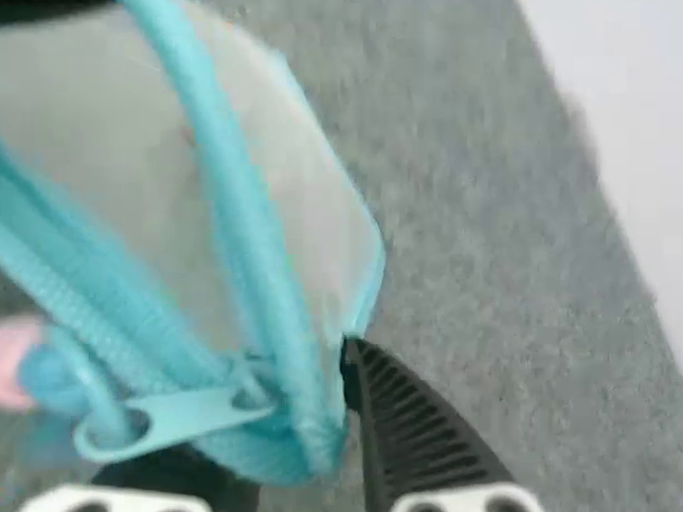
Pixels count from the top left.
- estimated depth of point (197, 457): 8 centimetres
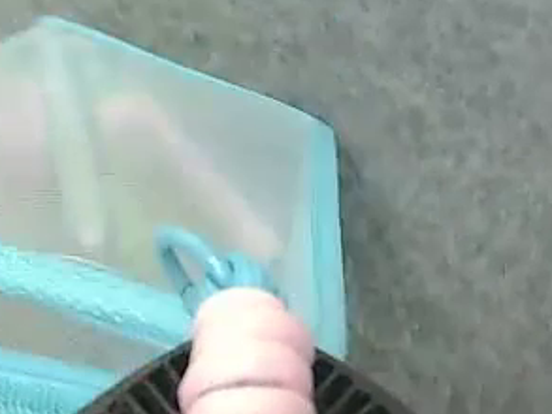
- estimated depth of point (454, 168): 37 centimetres
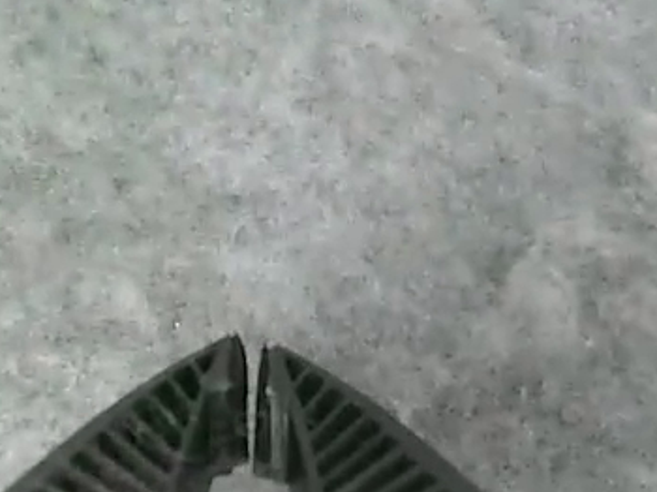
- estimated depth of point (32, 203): 16 centimetres
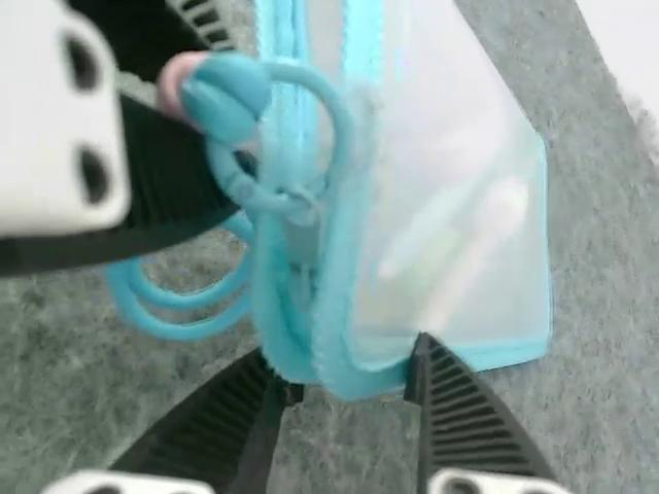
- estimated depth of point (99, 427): 16 centimetres
